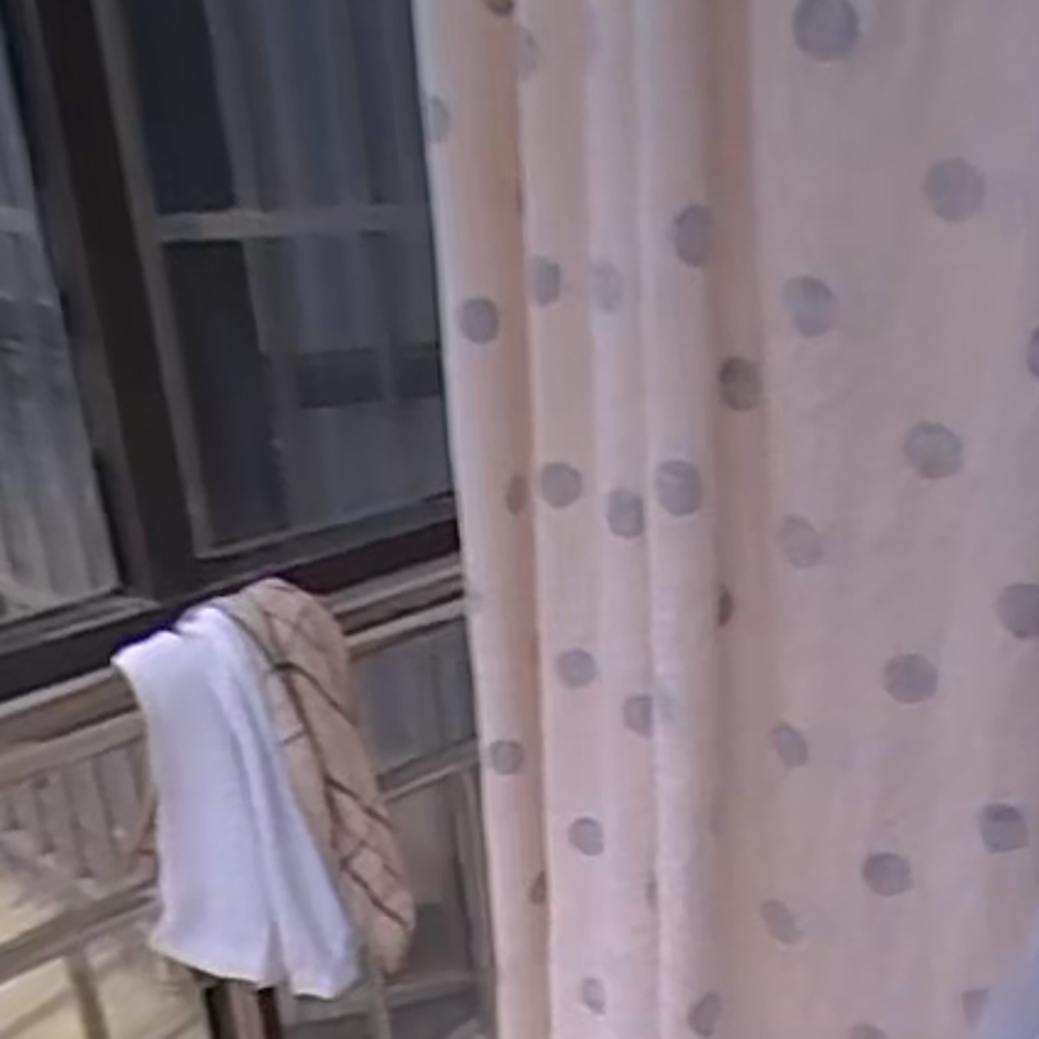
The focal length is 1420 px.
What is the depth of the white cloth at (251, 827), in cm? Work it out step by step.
Edges: (191, 610), (322, 998)
Actual size ≈ 32.7 cm
Size in pixels = √((322 − 191)² + (998 − 610)²) = 410 px
Depth = focal length × actual size ÷ size in pixels = 1420 × 32.7 ÷ 410 = 113.3 cm
